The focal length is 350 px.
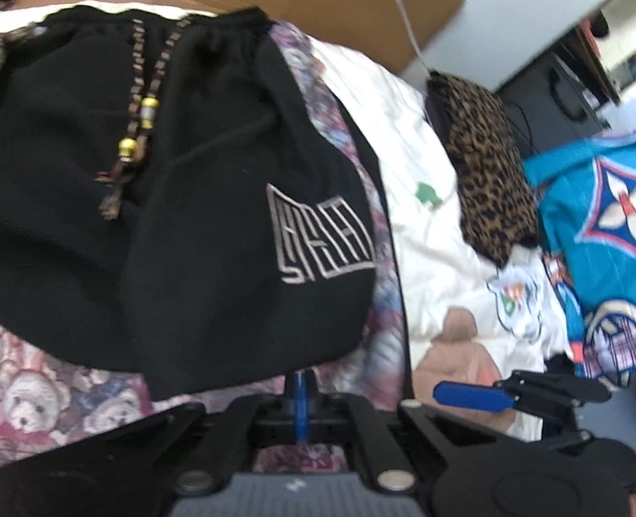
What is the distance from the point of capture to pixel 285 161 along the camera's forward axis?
0.911ft

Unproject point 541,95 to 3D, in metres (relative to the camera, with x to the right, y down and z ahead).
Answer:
(0.574, -0.434, 0.665)

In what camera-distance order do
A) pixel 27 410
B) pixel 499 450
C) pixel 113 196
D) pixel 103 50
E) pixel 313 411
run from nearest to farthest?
1. pixel 499 450
2. pixel 313 411
3. pixel 27 410
4. pixel 113 196
5. pixel 103 50

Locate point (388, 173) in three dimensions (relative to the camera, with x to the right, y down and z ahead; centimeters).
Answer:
(8.3, -10.1, 38.7)

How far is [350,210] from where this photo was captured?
0.276m

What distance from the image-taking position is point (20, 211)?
0.522 ft

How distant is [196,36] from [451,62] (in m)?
0.444

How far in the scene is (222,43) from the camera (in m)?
0.316

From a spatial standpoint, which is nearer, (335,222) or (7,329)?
(7,329)

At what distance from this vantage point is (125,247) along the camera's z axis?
0.194m

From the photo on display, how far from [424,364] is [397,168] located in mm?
232

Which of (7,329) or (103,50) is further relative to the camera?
(103,50)

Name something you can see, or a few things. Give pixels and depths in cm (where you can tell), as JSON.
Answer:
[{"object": "black shorts", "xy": [150, 231], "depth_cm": 17.8}, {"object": "turquoise patterned cloth", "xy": [600, 231]}, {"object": "teddy-bear-print fabric", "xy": [11, 388], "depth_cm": 12.4}, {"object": "cream cartoon bedsheet", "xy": [438, 249], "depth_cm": 35.7}]

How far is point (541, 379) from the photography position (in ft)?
0.744

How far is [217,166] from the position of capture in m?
0.216

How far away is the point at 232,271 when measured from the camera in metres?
0.196

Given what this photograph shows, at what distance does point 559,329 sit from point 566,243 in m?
0.157

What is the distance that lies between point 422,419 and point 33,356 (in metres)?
0.203
